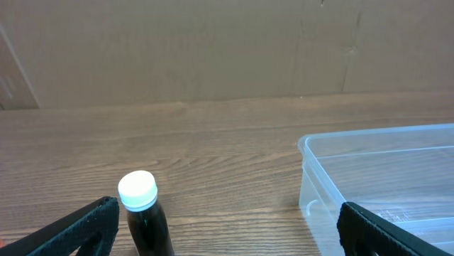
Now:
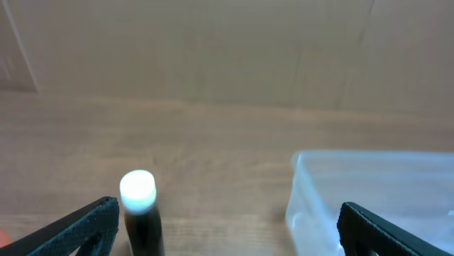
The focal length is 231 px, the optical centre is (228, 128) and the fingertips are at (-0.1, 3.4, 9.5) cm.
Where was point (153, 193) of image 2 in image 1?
[154, 191]
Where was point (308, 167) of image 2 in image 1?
[317, 151]
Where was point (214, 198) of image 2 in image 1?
[222, 194]
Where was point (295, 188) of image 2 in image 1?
[305, 174]
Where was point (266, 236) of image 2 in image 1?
[280, 229]
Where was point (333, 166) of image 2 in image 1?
[342, 146]
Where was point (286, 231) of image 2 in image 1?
[302, 221]
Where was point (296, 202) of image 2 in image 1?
[308, 189]
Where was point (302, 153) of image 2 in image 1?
[308, 138]
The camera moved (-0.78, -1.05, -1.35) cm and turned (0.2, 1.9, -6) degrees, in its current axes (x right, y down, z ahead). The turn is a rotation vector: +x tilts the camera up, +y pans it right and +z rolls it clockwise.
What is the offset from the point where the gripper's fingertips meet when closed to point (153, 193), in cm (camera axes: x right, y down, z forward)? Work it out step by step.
In image 1: (154, 191)
Lens distortion: small
With the camera's turn undone = (154, 191) rotated by (-0.2, -1.9, 6) degrees = (139, 184)
Disparity in x = 139 - 153 = -14 px
Pixels from centre = 139 - 228 = -89 px
Depth = (focal length · move right - pixels from centre · move ahead) / disparity = (231 · (-0.78) - (-89) · (-1.35)) / (-14) = (-180.18 - 120.15) / (-14) = -300.33 / (-14) = 21.5 cm
Right of the camera = (x - centre x) · depth / focal length = (153 - 228) · 21.5 / 231 = -7.0 cm
Down from the camera = (y - centre y) · depth / focal length = (193 - 128) · 21.5 / 231 = 6.0 cm
From the fingertips = (right, down, depth) - fingertips = (-7.0, 6.0, 21.5) - (-0.1, 3.4, 9.5) = (-6.9, 2.6, 12.0) cm
Would closing now pinch that exact spot? no
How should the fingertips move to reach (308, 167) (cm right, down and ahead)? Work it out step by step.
In image 1: (317, 151)
Lens distortion: small
With the camera's turn undone = (317, 151) rotated by (-0.2, -1.9, 6) degrees = (305, 160)
Disparity in y = 160 - 167 = -7 px, too small to triangulate
Depth ≈ 29.3 cm
Right of the camera ≈ 10.3 cm
Down from the camera ≈ 4.9 cm
From the fingertips = (right, down, depth) - fingertips = (10.3, 4.9, 29.3) - (-0.1, 3.4, 9.5) = (10.4, 1.5, 19.8) cm
Would closing now pinch that exact spot? no
